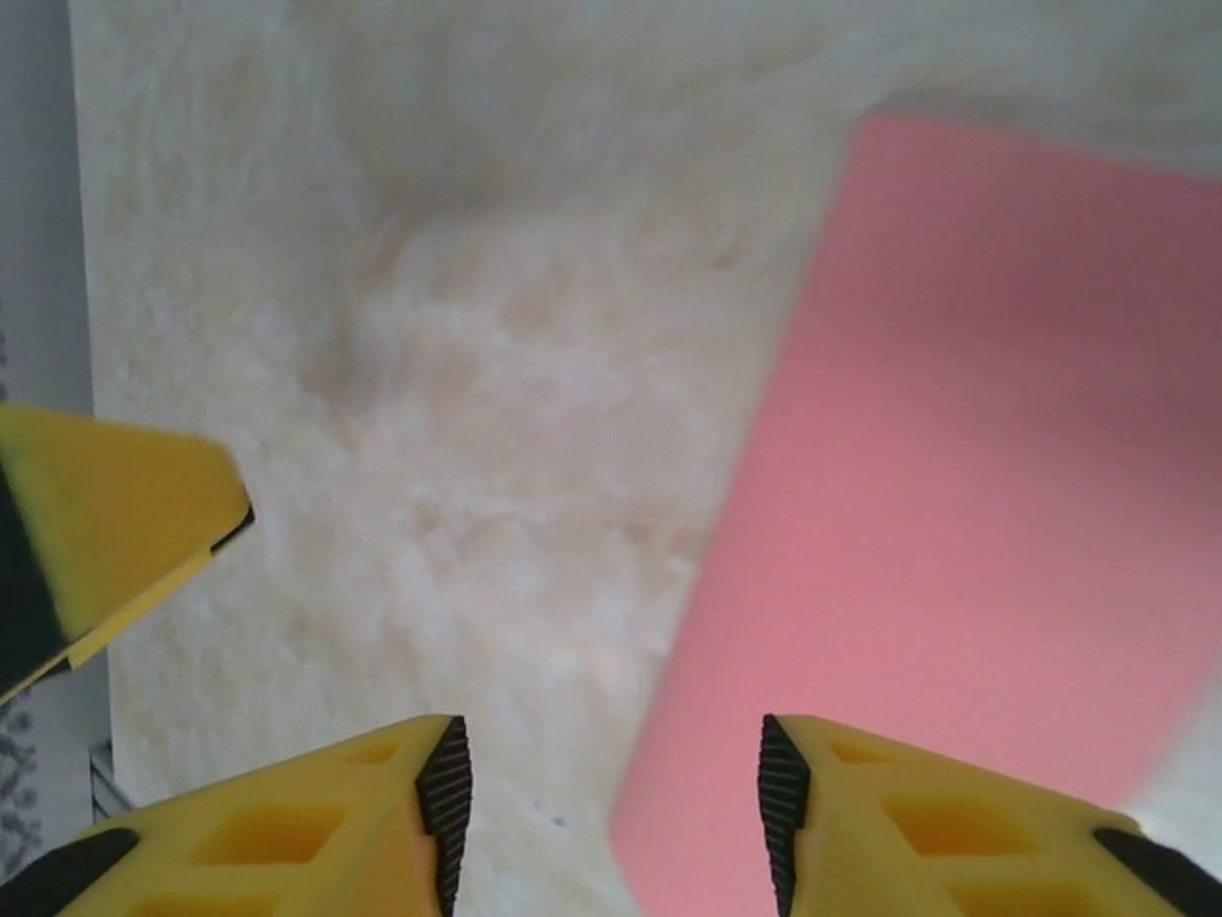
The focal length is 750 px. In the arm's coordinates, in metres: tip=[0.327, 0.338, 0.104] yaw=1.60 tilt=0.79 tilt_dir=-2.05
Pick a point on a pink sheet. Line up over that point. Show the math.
Pink sheet: pixel (965, 558)
Spot straight below the gripper: (895, 598)
Gap right in the image ≈ 0.014 m
Gap up in the image ≈ 0.011 m
Image right, in the arm's axes = (cos(yaw), sin(yaw)) = (cos(1.60), sin(1.60)) = (-0.029, 1.000)
Image up, in the arm's axes = (-sin(yaw), cos(yaw)) = (-1.000, -0.029)
Move = gap right × image right + gap up × image up = 0.014 × (-0.029, 1.000) + 0.011 × (-1.000, -0.029) = (-0.011, 0.014) m
Goal = tip + move = (0.327, 0.338) + (-0.011, 0.014) = (0.316, 0.352) m
Length of the move = √((-0.011)² + 0.014²) = 0.018 m
Lined up before moving (within 0.02 m)? 0.018 < 0.02, so yes
